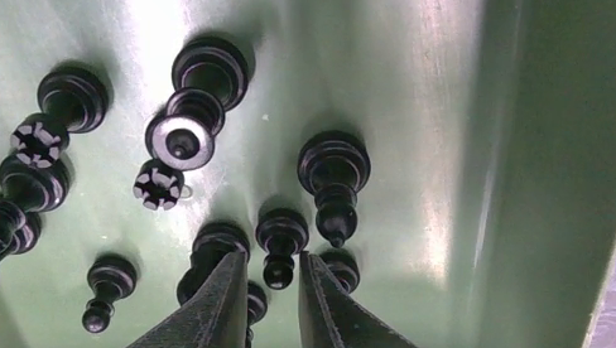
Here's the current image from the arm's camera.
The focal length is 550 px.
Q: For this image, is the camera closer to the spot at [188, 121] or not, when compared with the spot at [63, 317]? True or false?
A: true
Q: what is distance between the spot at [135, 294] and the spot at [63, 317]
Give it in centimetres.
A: 3.1 centimetres
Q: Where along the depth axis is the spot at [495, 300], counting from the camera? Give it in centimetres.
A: 16.1 centimetres
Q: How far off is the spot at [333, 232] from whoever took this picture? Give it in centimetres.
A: 12.3 centimetres
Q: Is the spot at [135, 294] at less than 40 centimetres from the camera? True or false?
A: true
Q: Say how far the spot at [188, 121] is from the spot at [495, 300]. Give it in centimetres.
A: 10.8 centimetres
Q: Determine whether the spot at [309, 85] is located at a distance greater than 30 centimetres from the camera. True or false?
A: false
